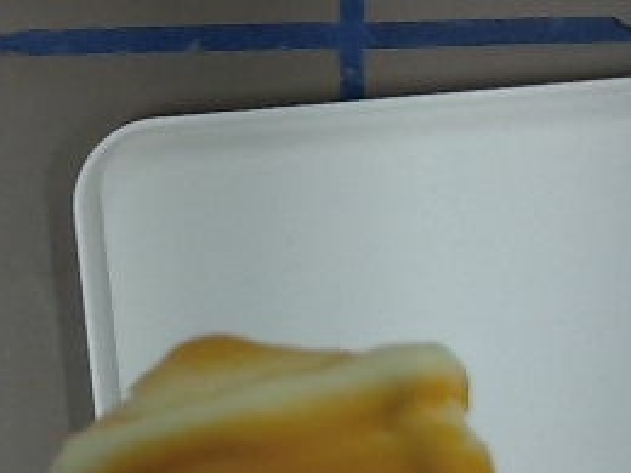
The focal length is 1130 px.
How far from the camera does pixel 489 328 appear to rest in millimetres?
480

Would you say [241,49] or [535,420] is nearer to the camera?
[241,49]

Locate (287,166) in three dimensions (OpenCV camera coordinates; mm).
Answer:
(-12, -28, 457)

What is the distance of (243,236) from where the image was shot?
459mm

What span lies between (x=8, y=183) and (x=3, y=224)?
0.055 ft

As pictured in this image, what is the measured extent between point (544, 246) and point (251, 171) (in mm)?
125

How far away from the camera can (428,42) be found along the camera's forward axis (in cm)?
46.4

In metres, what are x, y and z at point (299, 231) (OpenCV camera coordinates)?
(-0.007, -0.002, 0.462)

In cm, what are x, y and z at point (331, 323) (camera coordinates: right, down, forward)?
(0.6, 3.6, 46.9)

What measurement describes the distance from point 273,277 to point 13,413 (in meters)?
0.123

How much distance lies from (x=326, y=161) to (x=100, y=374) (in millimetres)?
126

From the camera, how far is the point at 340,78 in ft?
1.510

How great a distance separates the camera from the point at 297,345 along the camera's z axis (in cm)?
46.6

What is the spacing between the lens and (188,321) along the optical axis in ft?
1.507

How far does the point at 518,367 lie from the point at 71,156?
0.205 meters

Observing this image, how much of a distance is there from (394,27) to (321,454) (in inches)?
13.59

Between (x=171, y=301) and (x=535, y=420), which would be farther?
(x=535, y=420)

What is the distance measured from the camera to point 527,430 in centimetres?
48.9

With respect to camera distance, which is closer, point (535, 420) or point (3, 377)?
point (3, 377)

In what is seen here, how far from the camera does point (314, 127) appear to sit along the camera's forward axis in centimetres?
45.6

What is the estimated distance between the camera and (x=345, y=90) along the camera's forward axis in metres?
0.461
